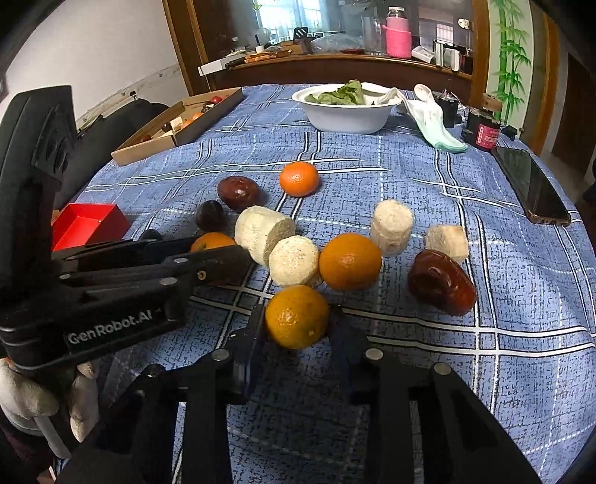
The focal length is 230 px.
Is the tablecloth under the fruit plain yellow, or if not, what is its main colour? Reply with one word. Blue
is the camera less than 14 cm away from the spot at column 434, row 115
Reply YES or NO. NO.
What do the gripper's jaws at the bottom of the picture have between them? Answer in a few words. A small orange citrus fruit
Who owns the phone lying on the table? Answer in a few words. Can't tell from the photo
